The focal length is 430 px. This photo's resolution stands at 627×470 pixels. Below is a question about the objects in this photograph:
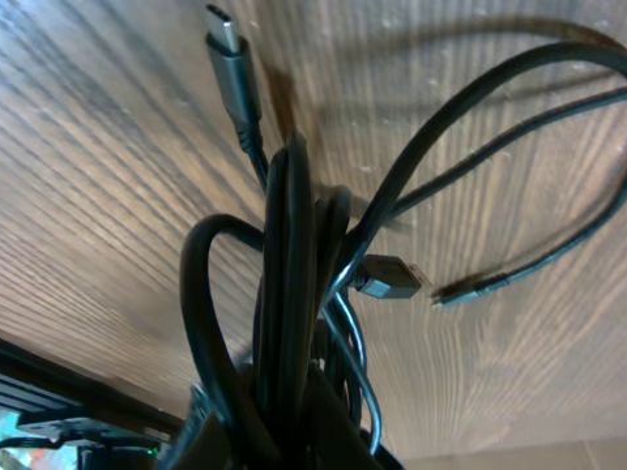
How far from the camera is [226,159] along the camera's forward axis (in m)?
0.146

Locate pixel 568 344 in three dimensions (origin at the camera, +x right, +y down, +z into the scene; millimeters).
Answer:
(194, 83, 335)

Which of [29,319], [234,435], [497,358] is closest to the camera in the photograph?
[234,435]

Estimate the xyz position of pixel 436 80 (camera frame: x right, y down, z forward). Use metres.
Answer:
(0.036, -0.046, 0.128)

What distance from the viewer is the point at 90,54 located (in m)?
0.110

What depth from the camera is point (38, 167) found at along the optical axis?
14.0 centimetres

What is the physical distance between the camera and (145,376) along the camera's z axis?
1.052 ft

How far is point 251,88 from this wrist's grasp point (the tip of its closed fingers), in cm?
8.0

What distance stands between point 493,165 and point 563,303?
0.156 metres

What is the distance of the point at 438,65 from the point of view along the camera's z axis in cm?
12.4

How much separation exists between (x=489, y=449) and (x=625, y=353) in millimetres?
493

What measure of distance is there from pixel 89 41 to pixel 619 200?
0.674 ft

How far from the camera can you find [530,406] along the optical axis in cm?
50.2

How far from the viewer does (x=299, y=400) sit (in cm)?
7.7

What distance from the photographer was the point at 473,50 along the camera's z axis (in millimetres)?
121

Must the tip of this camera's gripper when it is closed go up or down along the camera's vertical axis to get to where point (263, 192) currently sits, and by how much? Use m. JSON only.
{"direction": "up", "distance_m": 0.050}

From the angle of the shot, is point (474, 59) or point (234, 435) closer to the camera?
point (234, 435)

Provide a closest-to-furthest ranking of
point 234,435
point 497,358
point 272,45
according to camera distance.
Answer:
point 234,435
point 272,45
point 497,358

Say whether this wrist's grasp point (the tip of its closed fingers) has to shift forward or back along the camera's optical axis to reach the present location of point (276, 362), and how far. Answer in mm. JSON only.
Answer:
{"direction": "back", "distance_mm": 17}

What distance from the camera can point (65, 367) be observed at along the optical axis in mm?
292

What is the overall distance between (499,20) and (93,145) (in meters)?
0.126

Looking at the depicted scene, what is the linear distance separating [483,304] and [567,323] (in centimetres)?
8.1

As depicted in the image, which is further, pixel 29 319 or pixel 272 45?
pixel 29 319

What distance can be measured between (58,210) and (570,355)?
1.262 ft

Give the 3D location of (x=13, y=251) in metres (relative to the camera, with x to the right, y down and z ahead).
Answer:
(-0.132, 0.007, 0.177)

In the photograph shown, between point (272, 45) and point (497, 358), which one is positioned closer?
point (272, 45)

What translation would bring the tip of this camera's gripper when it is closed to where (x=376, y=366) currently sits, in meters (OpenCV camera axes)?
(0.057, 0.071, 0.248)
